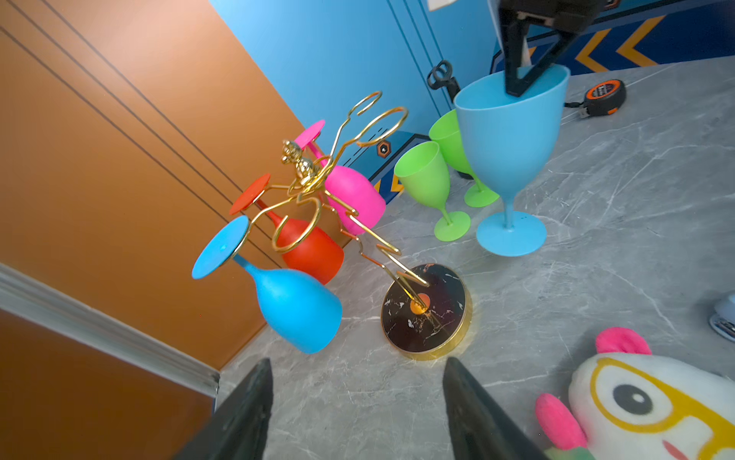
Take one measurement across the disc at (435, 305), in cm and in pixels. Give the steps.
Actual size ≈ 14.7 cm
Opposite edges: (389, 341), (463, 284)
Size in the image = sqrt((463 - 389)^2 + (341 - 284)^2) = 93 px
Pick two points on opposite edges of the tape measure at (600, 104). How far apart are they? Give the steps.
Actual size ≈ 5.4 cm
Opposite edges: (591, 88), (606, 115)
Size in the image = sqrt((606 - 591)^2 + (115 - 88)^2) = 31 px
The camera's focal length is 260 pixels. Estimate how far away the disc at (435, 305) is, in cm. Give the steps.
Distance = focal length * actual size / size in the image = 260 * 14.7 / 93 = 41.1 cm
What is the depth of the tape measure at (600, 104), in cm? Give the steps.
Distance = focal length * actual size / size in the image = 260 * 5.4 / 31 = 45.3 cm
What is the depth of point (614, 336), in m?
0.252
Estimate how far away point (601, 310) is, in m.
0.302
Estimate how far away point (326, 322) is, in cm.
30.2
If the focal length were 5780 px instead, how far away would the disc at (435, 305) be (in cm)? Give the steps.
Distance = focal length * actual size / size in the image = 5780 * 14.7 / 93 = 913.6 cm
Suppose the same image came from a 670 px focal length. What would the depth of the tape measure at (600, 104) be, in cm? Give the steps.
Distance = focal length * actual size / size in the image = 670 * 5.4 / 31 = 116.7 cm
